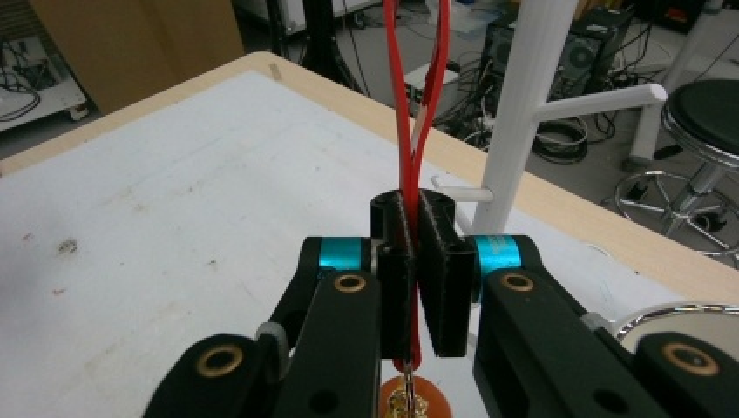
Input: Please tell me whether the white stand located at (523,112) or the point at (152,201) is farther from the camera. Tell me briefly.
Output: The point at (152,201) lies farther out.
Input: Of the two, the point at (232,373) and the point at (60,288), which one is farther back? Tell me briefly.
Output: The point at (60,288) is further away.
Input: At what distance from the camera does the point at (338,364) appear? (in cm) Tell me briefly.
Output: Around 5.2 cm.
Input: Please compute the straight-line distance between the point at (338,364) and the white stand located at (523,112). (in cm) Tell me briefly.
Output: It comes to 15.3 cm.
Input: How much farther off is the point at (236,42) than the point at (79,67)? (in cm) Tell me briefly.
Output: 34.2 cm, approximately.
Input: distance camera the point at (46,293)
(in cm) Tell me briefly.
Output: Roughly 34.0 cm from the viewpoint.
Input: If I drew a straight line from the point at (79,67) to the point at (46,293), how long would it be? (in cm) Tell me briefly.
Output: Straight line: 169.8 cm.
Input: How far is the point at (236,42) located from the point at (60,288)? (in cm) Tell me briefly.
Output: My estimate is 187.8 cm.
